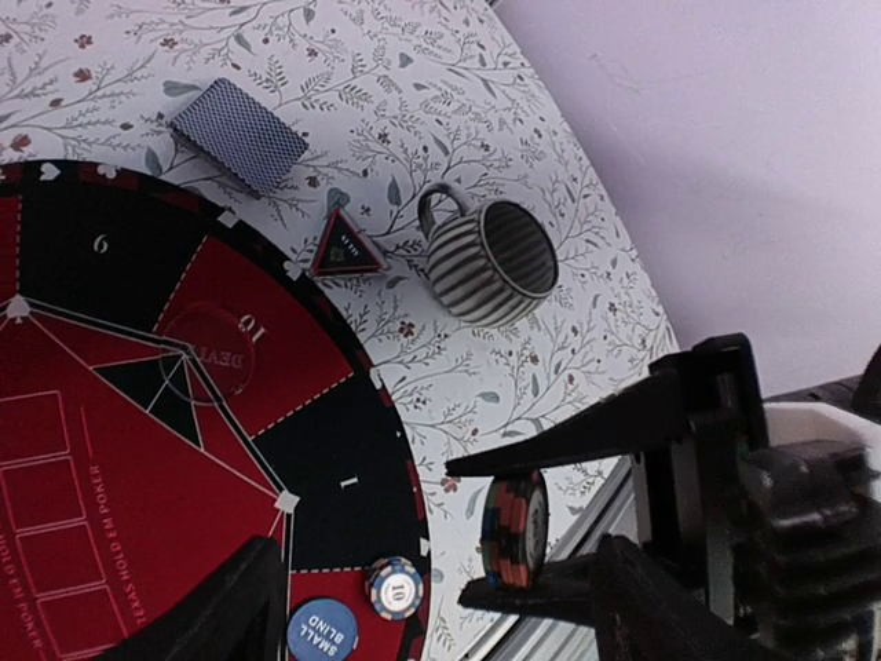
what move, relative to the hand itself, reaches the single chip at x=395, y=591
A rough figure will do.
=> Should be 3 centimetres left, 19 centimetres down and 11 centimetres forward.
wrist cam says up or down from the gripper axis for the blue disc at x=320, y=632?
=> Shift down, then it points at the blue disc at x=320, y=632.
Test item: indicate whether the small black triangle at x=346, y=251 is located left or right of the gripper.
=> Left, judging by the image.
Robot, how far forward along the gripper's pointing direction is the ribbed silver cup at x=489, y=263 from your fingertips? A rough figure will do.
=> The ribbed silver cup at x=489, y=263: 25 centimetres.
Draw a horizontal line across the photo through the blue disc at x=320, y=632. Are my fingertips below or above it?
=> In the photo, the fingertips are above the blue disc at x=320, y=632.
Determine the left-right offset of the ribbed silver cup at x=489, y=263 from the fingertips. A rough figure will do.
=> 4 centimetres right.
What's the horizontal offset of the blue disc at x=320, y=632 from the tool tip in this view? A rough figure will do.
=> Probably 7 centimetres left.
